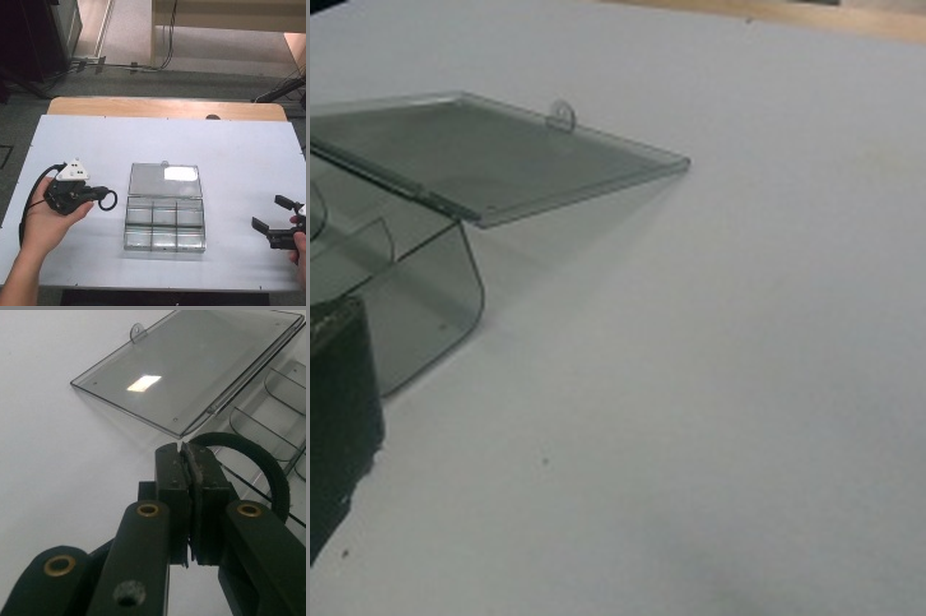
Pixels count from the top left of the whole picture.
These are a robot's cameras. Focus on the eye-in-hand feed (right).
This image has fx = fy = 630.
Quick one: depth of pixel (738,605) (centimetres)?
Somewhere near 15.1 centimetres.

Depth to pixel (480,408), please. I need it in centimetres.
Roughly 20.9 centimetres.

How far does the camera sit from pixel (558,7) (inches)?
It's roughly 20.2 inches from the lens.

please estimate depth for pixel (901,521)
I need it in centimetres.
Maybe 16.1 centimetres.

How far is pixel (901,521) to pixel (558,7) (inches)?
Around 18.8 inches.

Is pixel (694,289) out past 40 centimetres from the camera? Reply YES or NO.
NO

